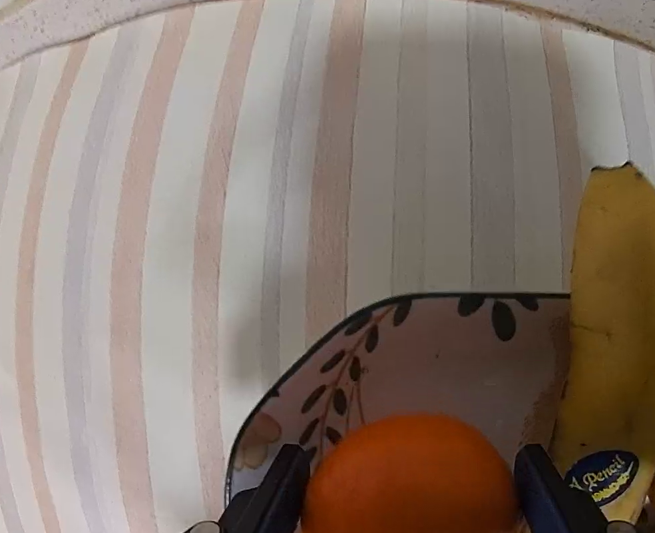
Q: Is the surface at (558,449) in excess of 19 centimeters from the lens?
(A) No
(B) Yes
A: (A)
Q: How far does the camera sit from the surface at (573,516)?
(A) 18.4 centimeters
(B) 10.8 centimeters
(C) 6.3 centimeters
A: (C)
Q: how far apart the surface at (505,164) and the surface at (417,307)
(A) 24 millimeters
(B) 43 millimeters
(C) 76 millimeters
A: (C)
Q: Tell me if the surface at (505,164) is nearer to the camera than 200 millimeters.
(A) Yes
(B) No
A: (A)
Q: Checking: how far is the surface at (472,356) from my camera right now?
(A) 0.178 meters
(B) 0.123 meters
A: (B)
